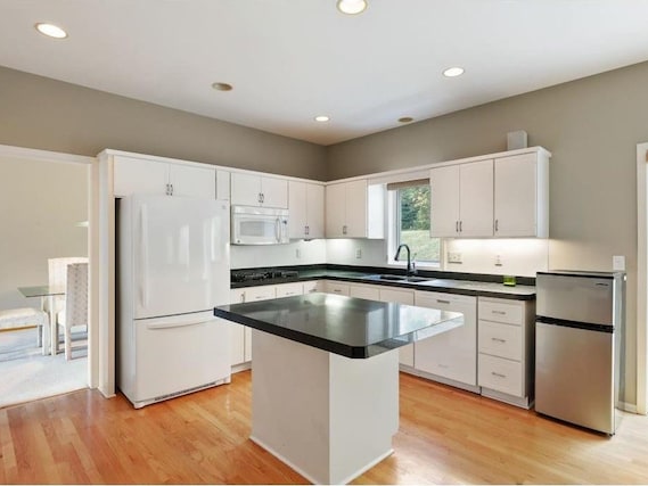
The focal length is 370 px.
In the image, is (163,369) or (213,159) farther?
(213,159)

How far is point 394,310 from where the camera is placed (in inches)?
86.6

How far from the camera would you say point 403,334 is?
5.34 ft

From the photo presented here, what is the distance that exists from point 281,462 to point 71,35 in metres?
3.05

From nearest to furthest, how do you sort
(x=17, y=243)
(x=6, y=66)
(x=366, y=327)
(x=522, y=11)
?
(x=366, y=327) → (x=522, y=11) → (x=6, y=66) → (x=17, y=243)

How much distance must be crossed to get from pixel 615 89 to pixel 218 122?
3742 mm

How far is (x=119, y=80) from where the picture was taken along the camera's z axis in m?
3.15

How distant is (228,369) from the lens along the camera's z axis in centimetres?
352

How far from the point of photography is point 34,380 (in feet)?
11.6

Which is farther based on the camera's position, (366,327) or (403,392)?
(403,392)

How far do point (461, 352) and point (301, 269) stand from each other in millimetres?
2400

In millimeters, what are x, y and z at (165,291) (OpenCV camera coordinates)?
(-1321, 409, 3105)

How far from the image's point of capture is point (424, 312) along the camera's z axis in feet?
6.87

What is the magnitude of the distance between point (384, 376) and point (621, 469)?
1458 mm

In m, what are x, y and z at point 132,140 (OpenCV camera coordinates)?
(-1.83, -0.98, 3.56)

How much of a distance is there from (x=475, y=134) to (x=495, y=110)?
0.92 feet

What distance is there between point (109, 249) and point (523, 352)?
3522 mm

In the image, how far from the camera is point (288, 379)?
2156 millimetres

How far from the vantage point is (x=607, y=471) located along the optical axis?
211cm

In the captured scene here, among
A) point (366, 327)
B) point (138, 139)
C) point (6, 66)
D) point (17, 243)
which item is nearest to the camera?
point (366, 327)

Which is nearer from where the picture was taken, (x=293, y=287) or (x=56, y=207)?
(x=293, y=287)

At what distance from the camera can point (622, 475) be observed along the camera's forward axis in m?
2.08

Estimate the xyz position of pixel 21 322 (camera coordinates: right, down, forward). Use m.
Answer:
(-3.41, 0.90, 4.20)
